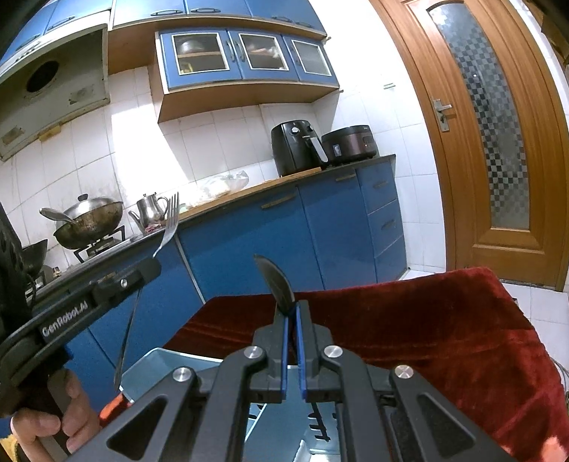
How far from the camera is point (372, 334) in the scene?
0.845ft

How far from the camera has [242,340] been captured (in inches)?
12.65

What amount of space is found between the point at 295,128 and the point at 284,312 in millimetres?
1111

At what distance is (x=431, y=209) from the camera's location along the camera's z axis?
1164 millimetres

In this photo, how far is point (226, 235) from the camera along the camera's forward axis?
699 mm

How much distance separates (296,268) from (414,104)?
1099mm

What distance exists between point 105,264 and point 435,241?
5.223 ft

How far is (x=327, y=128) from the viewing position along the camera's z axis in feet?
5.07

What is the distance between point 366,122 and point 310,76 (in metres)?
0.46

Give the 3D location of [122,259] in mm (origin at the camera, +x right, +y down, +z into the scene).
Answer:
(-441, 69, 511)

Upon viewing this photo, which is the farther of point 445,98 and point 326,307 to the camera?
point 445,98

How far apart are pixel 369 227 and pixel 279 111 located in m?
0.95

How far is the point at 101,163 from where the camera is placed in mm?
824

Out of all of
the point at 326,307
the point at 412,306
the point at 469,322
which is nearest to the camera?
the point at 469,322

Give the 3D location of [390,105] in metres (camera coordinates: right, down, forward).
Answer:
(0.616, -0.754, 1.111)

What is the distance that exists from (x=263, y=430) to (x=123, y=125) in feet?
4.26

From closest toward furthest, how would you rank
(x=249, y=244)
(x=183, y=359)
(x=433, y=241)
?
(x=183, y=359) → (x=249, y=244) → (x=433, y=241)

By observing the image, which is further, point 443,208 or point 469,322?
point 443,208

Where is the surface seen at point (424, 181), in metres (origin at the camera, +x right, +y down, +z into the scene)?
(0.808, -0.304, 1.142)

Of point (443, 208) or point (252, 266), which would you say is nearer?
point (252, 266)

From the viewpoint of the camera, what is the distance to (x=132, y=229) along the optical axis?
0.93m

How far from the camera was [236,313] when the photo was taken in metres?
0.41

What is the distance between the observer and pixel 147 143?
95.7 cm
